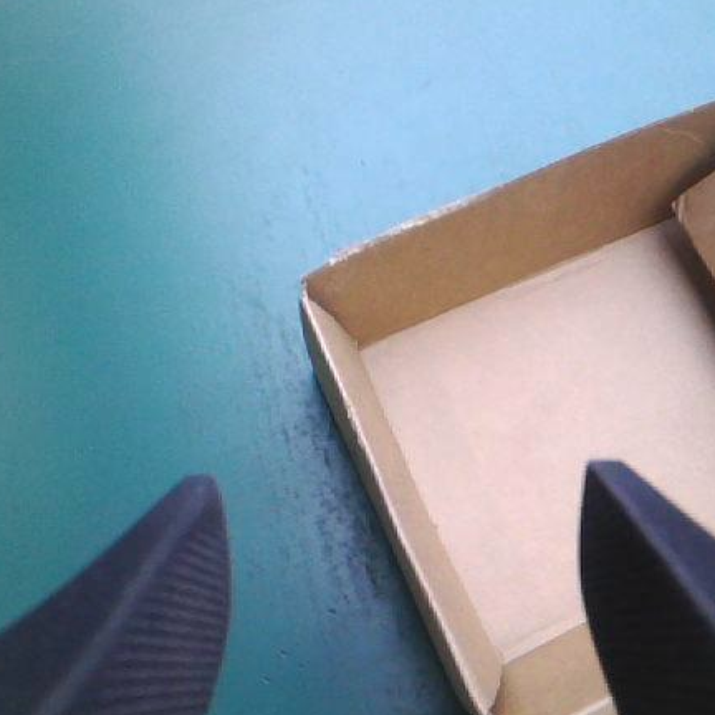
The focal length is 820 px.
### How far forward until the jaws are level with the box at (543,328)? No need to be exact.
33 cm

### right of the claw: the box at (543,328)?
yes

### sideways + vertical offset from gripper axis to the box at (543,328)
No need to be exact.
right: 9 cm, down: 10 cm

